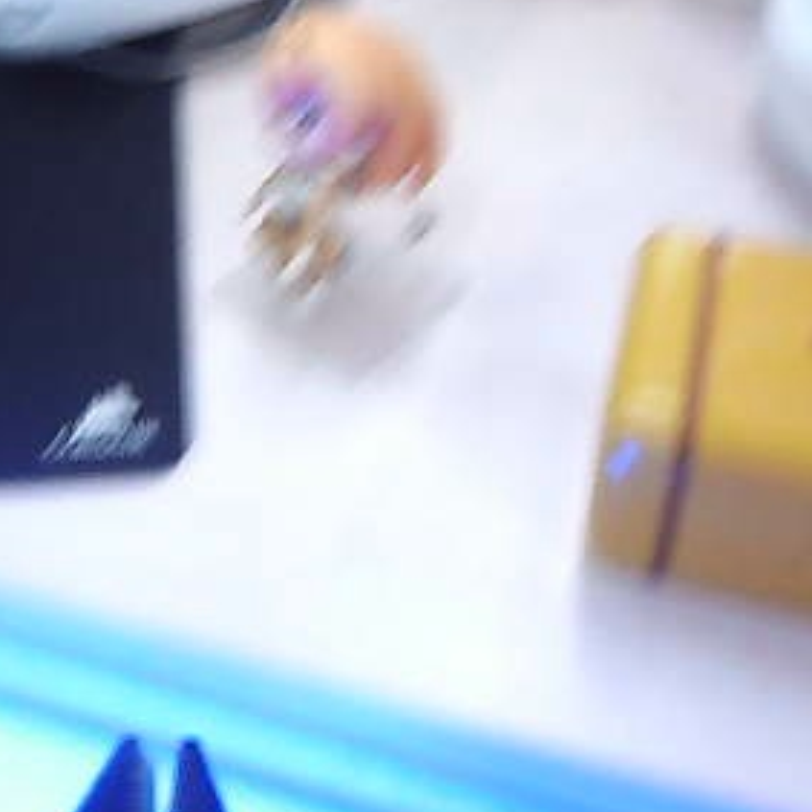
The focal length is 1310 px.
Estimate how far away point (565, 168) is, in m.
0.48
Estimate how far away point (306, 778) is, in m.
0.34
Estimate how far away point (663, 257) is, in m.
0.34
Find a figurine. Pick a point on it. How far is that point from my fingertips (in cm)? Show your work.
Where the fingertips would meet: pixel (156, 761), depth ≈ 9.6 cm
Figurine: pixel (355, 110), depth ≈ 36.1 cm
Forward = object depth − fingertip depth = 36.1 − 9.6 = 26.5 cm
Right of the fingertips ≈ 3.0 cm
Down from the fingertips ≈ -7.6 cm
Distance = √(forward² + right² + down²) = √(26.5² + 3.0² + (-7.6)²) = 27.7 cm
